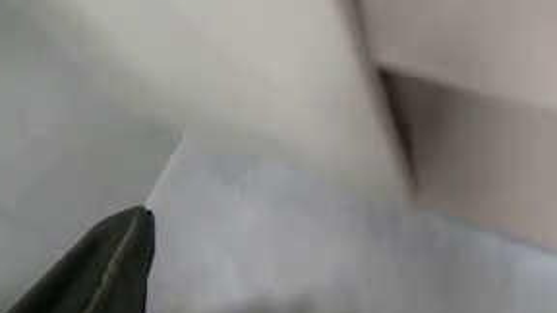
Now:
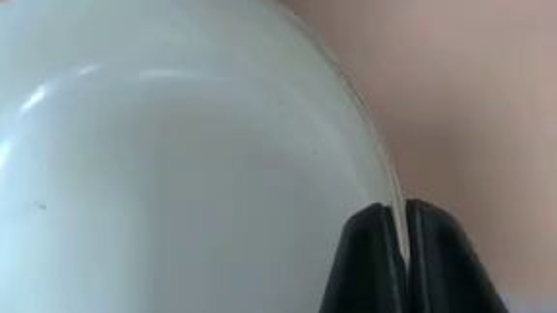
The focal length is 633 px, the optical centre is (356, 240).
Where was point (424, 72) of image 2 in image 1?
out of view
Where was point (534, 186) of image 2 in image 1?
out of view
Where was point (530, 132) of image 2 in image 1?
out of view
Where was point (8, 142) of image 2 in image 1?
out of view
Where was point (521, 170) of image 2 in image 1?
out of view
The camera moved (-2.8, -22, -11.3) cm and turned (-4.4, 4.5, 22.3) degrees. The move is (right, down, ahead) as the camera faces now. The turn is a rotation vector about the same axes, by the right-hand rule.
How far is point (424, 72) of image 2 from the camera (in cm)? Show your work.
Same point in image 1: out of view, so can't triangulate
Depth ~ 24.2 cm
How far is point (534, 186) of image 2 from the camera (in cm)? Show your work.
Same point in image 1: out of view, so can't triangulate
Depth ~ 22.3 cm
